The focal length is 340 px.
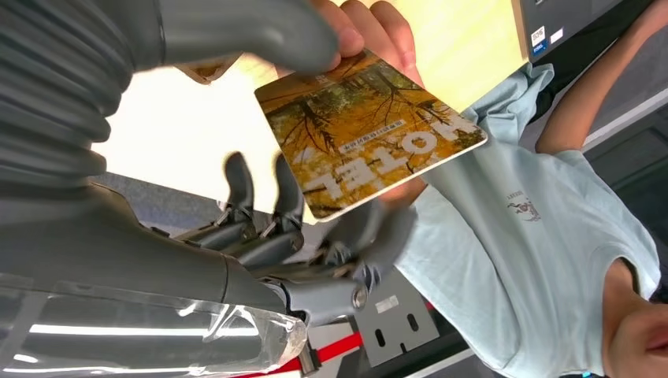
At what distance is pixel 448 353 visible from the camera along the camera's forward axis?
0.804m

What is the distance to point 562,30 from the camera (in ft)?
1.398

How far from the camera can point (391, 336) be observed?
88.8 centimetres

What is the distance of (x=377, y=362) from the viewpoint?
0.867 meters

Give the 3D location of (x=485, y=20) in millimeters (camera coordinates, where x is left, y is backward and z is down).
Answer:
(-172, -379, -196)

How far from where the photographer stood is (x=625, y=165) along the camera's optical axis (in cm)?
293.2

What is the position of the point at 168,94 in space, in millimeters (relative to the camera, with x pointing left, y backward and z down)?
(144, -297, -87)

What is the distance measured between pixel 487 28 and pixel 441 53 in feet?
0.196

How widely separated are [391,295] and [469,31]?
2.404 feet

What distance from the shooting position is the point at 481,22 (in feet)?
1.246

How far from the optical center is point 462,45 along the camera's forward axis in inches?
15.65

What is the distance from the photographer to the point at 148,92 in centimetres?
28.8

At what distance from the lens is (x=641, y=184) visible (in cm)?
285.6

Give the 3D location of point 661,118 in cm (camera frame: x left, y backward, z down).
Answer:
(-278.6, -285.3, -63.7)
